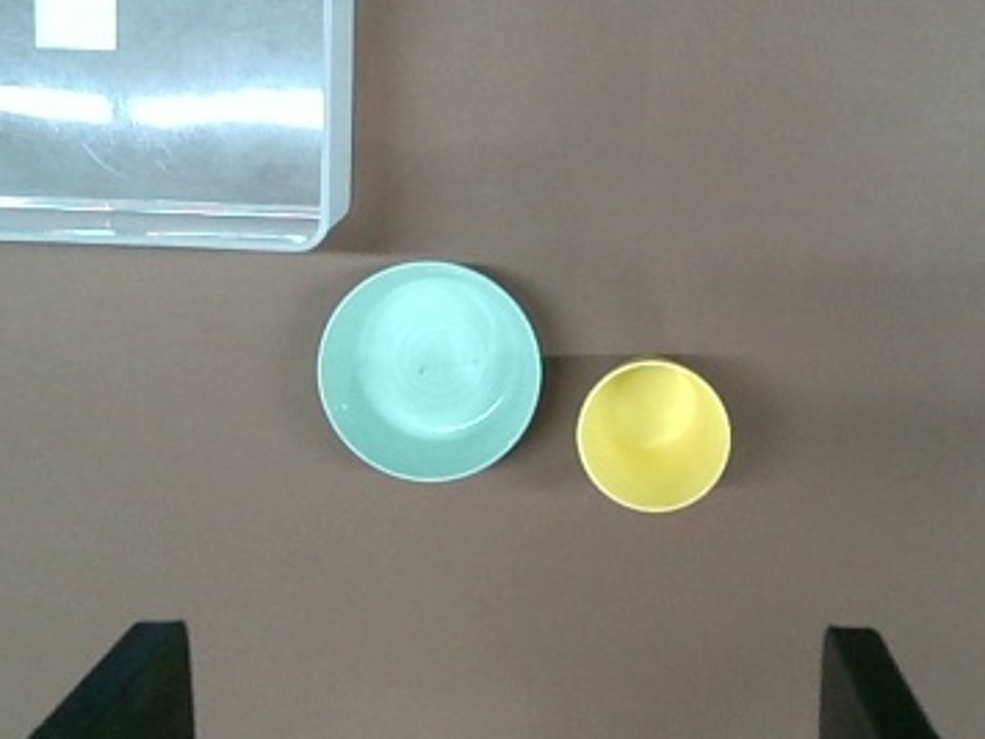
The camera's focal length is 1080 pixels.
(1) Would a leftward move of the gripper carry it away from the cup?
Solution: Yep
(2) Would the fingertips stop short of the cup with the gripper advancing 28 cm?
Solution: Yep
